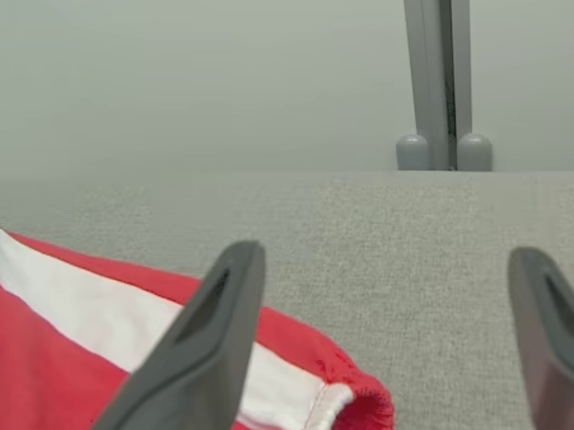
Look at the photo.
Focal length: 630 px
The spot at (x=145, y=158) is it farther from camera than the spot at (x=186, y=405)?
(a) Yes (b) No
Answer:
(a)
I want to know how far the spot at (x=281, y=113) is from the camera.
(a) 73.6 centimetres (b) 159.0 centimetres
Answer:
(a)
When you look at this picture and think about how far things are from the camera, which would you say is nearer, the spot at (x=433, y=253) or the spot at (x=290, y=62)?
(a) the spot at (x=290, y=62) (b) the spot at (x=433, y=253)
Answer:
(b)
I'd like the distance from the camera to the spot at (x=153, y=289).
(a) 18.6 centimetres (b) 33.1 centimetres
Answer:
(b)
Calculate the distance from the spot at (x=433, y=253) to the spot at (x=153, y=289).
(a) 14.5 centimetres (b) 8.1 centimetres
Answer:
(a)
So how far away from us is the spot at (x=4, y=143) in this picture?
(a) 53.9 centimetres (b) 90.2 centimetres
Answer:
(b)
Distance of the spot at (x=145, y=158) relative to the spot at (x=290, y=62)?
(a) 25.0 centimetres (b) 49.4 centimetres (c) 12.6 centimetres
Answer:
(a)
